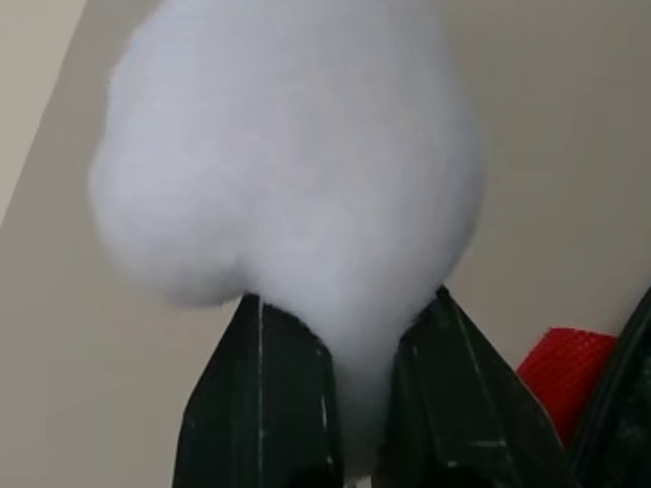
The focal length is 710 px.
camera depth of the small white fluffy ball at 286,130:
6.8 centimetres.
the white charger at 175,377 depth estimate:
White charger not found.
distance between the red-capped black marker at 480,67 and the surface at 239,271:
No red-capped black marker visible.
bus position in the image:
Not found.
